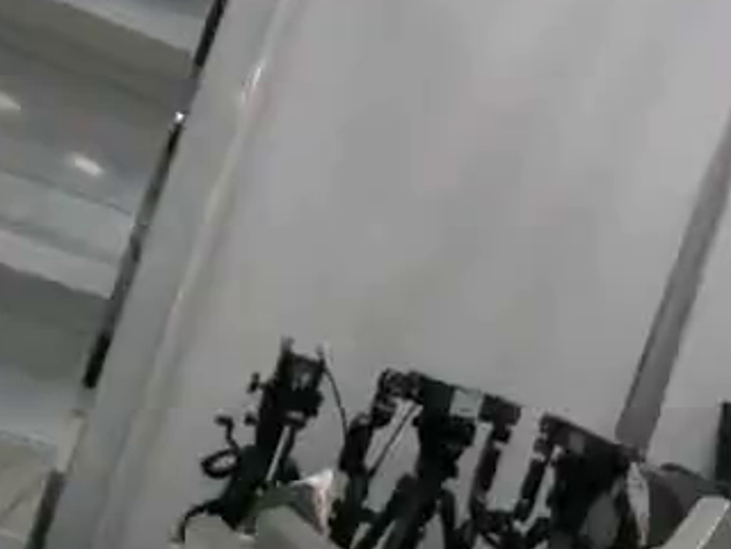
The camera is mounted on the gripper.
Am I right that the surface at (133, 211) is closer to the camera than the surface at (563, 12), or not?
Yep.
How far from the surface at (181, 383) is the surface at (133, 211)? Use a full sentence.
The distance separating the surface at (133, 211) and the surface at (181, 383) is roughly 0.36 m.
Where along the depth axis is the surface at (382, 188), counting from the camera? Use a full sentence.
In this image, the depth of the surface at (382, 188) is roughly 1.59 m.
